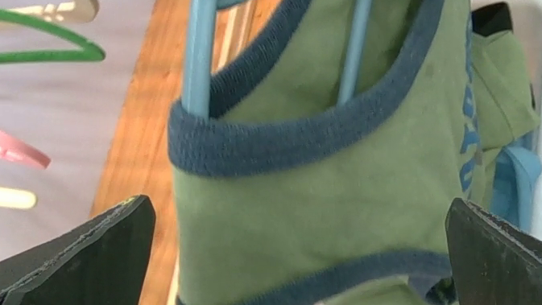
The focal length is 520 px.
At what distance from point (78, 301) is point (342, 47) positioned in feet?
0.482

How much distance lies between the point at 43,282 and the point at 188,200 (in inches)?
2.88

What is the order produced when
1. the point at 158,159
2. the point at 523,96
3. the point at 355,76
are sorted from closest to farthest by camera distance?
the point at 355,76 → the point at 523,96 → the point at 158,159

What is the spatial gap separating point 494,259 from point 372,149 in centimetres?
9.9

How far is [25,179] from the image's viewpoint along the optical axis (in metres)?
0.807

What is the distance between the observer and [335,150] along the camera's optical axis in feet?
0.630

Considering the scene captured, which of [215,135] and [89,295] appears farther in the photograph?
[215,135]

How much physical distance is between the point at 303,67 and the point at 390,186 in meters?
0.062

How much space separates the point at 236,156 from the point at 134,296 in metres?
0.050

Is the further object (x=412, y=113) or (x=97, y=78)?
(x=97, y=78)

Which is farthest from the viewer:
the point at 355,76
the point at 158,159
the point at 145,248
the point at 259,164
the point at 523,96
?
the point at 158,159

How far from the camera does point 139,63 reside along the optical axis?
38.02 inches

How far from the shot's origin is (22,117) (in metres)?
0.801

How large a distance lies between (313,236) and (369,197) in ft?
0.102

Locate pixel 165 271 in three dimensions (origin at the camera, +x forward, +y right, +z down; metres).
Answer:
(0.769, -0.152, 0.173)

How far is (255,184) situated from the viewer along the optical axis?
0.173 m

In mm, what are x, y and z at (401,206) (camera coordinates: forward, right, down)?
(221, 56, 23)

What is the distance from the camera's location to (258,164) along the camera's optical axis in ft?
0.555

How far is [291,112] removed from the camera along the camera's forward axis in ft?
0.660

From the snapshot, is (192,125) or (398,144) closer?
(192,125)

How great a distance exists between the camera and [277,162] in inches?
6.86

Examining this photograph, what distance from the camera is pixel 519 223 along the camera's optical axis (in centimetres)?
42.3

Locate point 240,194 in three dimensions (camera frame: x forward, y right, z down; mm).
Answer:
(169, -10, 13)
